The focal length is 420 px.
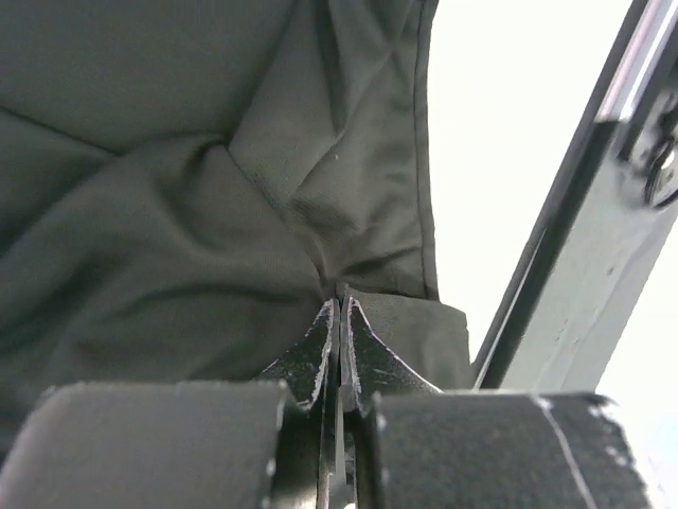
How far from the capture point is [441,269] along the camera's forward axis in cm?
25.5

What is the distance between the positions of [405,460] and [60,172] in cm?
17.8

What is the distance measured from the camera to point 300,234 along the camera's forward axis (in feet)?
0.667

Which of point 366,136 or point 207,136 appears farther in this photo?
point 366,136

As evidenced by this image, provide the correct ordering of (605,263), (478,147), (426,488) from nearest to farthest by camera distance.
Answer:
1. (426,488)
2. (478,147)
3. (605,263)

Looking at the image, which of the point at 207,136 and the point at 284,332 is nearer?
the point at 207,136

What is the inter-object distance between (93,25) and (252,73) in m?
0.060

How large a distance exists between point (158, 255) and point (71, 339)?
0.161 feet

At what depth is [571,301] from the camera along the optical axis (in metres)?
0.312

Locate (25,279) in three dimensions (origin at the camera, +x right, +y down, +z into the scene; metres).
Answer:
(-0.123, 0.009, 0.159)

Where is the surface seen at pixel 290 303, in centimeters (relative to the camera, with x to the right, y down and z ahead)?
(-2.6, 2.3, 20.3)

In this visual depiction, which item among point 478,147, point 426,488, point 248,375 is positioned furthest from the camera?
point 478,147

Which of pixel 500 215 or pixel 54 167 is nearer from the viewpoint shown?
pixel 54 167

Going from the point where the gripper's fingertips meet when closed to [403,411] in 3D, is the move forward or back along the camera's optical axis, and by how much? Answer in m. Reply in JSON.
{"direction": "back", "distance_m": 0.117}

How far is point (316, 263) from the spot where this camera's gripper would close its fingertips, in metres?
0.062

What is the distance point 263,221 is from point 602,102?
24.7 centimetres

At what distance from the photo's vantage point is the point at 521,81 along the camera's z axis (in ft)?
0.799

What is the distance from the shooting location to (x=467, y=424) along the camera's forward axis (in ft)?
0.105

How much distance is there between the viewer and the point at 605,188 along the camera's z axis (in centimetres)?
29.7

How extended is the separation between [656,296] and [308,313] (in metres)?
0.329

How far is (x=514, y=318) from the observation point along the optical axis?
0.296 meters

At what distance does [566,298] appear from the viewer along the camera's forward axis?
0.309 meters

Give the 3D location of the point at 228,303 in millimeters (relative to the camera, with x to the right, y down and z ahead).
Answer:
(-54, 22, 191)

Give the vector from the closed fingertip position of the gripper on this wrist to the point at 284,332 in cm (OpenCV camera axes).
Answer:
(-2.8, 1.9, 5.4)

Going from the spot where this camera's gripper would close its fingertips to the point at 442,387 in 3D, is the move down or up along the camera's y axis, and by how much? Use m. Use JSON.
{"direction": "down", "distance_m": 0.061}

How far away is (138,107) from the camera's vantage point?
0.166m

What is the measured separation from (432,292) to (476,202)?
61 mm
